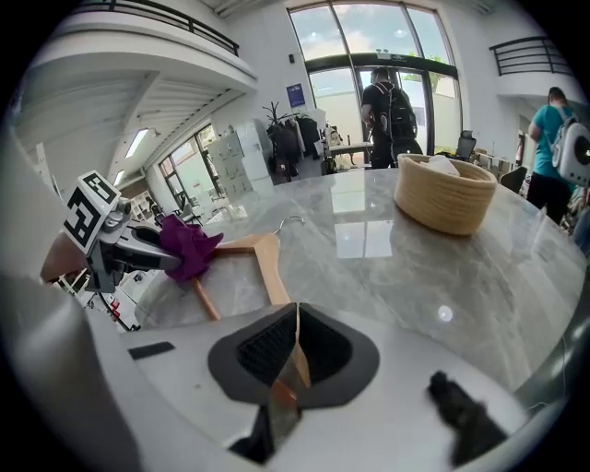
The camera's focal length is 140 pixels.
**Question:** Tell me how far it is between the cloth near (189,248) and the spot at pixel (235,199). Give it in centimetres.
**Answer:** 352.4

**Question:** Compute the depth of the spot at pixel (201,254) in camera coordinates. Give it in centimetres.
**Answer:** 20.0

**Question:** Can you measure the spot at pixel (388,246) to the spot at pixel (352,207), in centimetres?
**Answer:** 13.5

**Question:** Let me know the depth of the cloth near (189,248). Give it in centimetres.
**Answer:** 18.4

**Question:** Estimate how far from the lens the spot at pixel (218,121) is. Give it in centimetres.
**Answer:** 250.9

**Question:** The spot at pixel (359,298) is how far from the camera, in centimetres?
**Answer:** 13.0

